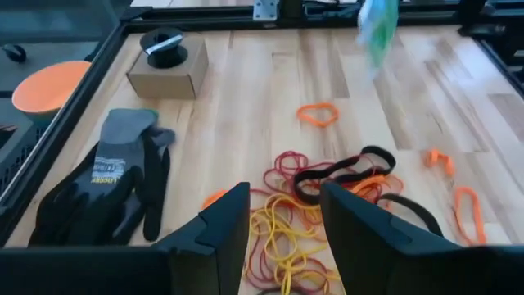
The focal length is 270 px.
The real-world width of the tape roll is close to 53 millimetres.
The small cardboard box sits 424 millimetres from the camera.
